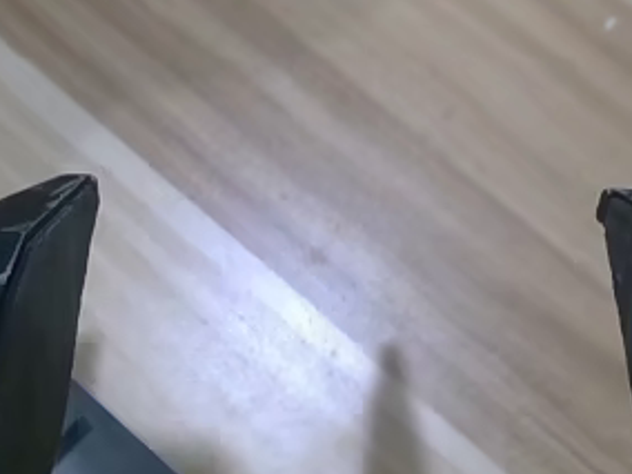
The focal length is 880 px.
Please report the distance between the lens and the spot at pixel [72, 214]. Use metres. Roughly 0.114 m.
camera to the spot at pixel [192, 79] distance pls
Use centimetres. 24.2 cm from the camera.
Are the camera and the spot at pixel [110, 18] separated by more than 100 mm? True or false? true
